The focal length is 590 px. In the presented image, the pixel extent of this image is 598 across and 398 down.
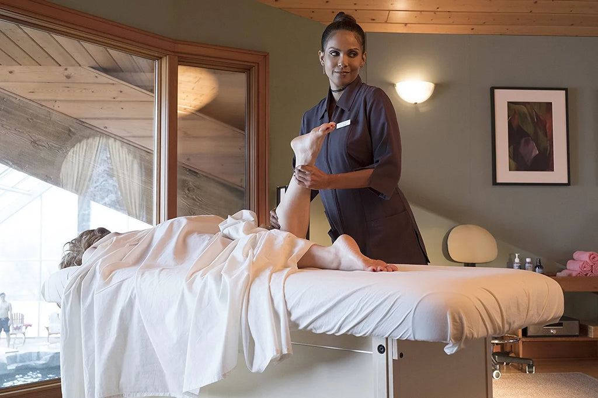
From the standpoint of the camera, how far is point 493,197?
4.32m

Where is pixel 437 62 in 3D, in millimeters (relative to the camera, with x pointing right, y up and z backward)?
(1013, 1000, -4352)

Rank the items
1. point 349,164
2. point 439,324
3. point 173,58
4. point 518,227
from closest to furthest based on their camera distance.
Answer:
point 439,324 < point 349,164 < point 173,58 < point 518,227

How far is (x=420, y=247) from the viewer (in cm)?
201

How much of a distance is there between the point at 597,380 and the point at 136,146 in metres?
3.03

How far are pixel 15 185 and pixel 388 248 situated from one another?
1.99 meters

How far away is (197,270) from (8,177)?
181cm

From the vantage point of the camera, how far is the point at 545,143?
170 inches

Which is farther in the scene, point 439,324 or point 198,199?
point 198,199

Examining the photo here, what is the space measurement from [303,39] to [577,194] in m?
2.28

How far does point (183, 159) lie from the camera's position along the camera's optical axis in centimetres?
366

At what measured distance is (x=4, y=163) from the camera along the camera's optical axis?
2.91m

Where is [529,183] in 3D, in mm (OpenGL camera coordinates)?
(1673, 112, -4309)

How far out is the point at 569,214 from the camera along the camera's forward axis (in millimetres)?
4332

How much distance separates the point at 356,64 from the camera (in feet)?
6.57

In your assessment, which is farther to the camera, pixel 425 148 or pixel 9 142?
pixel 425 148

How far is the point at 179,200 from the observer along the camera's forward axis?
143 inches

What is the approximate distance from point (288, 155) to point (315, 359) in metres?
2.71

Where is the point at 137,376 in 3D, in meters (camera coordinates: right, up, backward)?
(-0.42, -0.46, -1.54)

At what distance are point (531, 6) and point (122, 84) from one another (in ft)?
9.20

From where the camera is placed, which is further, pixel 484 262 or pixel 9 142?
pixel 484 262

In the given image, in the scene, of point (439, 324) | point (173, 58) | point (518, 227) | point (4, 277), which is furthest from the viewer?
point (518, 227)

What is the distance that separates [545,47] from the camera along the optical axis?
4.41m
